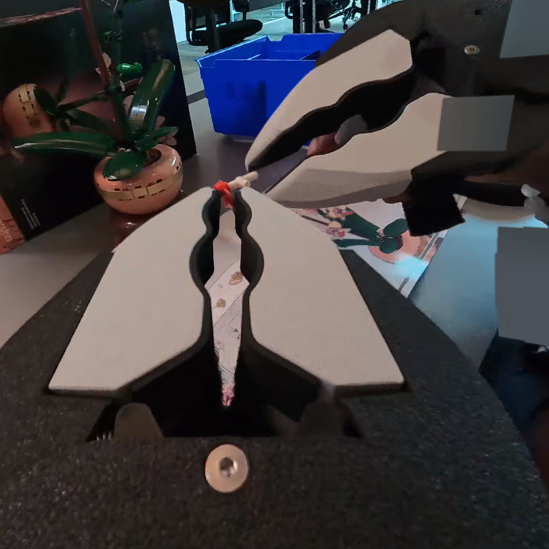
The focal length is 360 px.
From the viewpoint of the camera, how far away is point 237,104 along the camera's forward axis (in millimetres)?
449

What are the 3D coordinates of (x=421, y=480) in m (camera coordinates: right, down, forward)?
(0.019, 0.026, 0.056)

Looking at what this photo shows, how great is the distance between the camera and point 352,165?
13.9 cm

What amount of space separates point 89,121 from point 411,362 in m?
0.378

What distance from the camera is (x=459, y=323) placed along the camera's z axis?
0.856 feet

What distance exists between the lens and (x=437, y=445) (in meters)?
0.064

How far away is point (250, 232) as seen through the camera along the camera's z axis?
10.1 centimetres

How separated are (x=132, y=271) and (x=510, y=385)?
0.754ft

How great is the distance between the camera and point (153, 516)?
0.162 ft

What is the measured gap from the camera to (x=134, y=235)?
9.7 cm

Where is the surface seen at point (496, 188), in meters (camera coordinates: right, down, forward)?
(0.198, -0.084, 0.351)

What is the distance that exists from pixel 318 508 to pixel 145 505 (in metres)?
0.022

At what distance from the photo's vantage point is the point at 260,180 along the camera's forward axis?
39.4cm

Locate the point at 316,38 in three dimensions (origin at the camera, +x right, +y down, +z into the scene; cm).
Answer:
(6.6, -37.5, 53.2)

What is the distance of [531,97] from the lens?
0.475 feet

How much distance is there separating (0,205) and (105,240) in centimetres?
10.2

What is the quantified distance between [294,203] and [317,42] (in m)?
0.516
